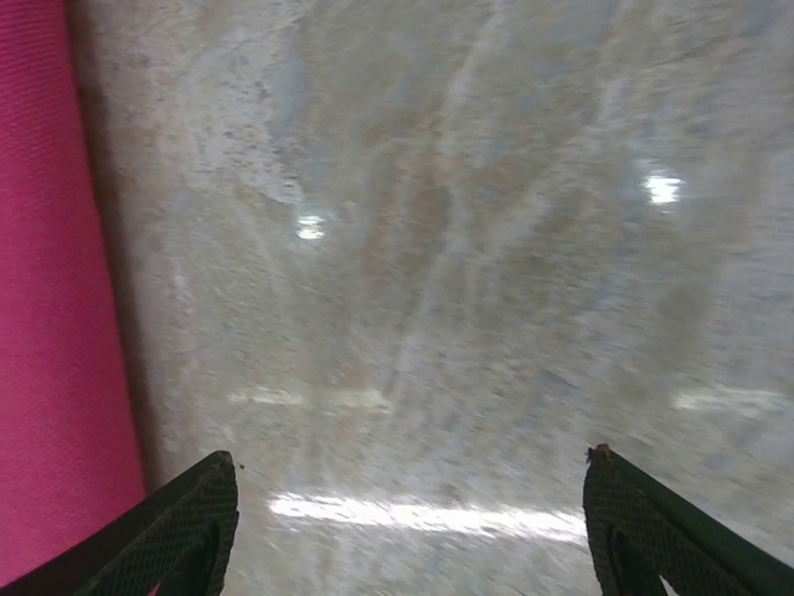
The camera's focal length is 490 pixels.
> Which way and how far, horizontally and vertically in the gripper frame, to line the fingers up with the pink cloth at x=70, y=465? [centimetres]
9.4 cm left and 2.7 cm down
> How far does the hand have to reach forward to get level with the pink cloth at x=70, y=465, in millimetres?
roughly 30 mm
